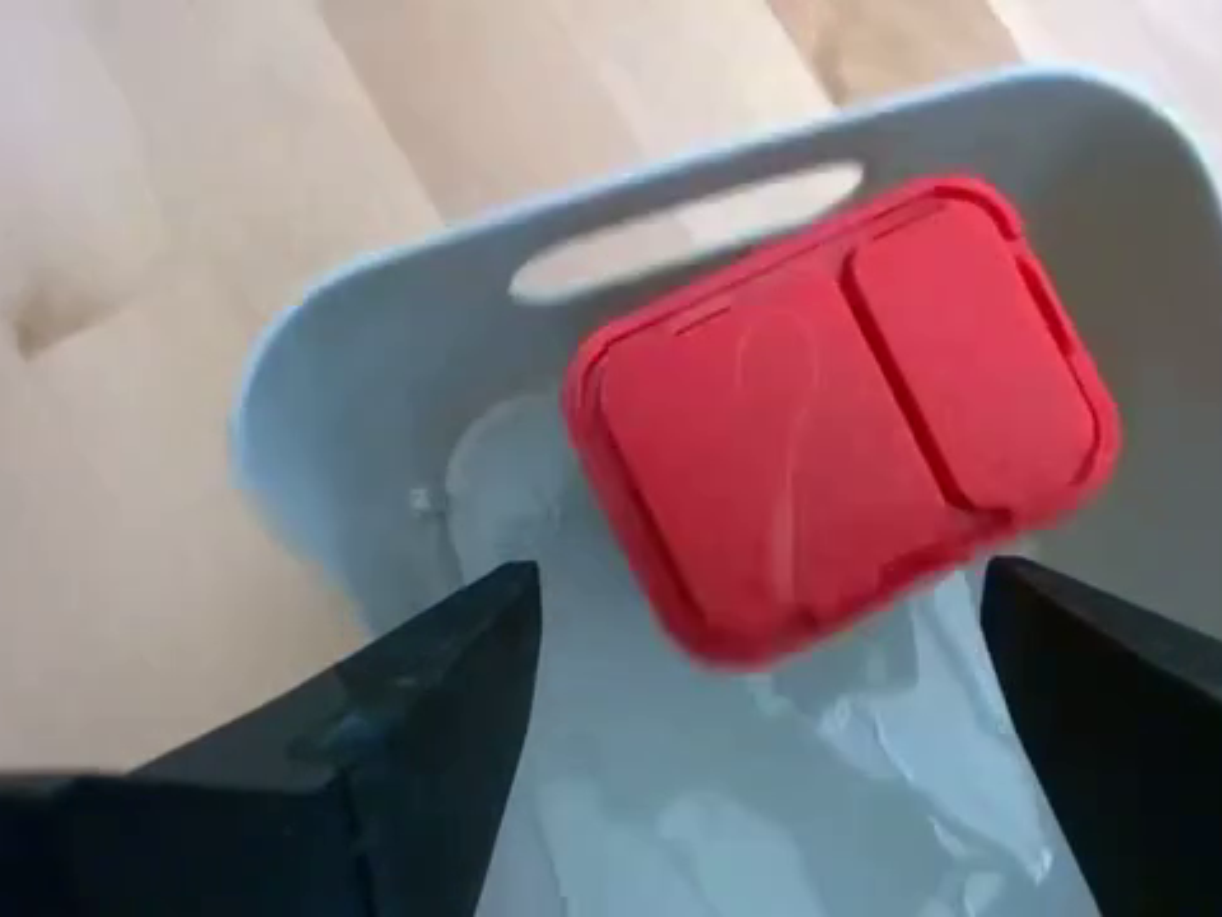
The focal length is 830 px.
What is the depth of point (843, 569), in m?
0.104
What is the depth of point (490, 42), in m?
0.196
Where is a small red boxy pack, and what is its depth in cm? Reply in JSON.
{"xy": [838, 416], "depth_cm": 10.6}
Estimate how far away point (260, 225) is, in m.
0.191
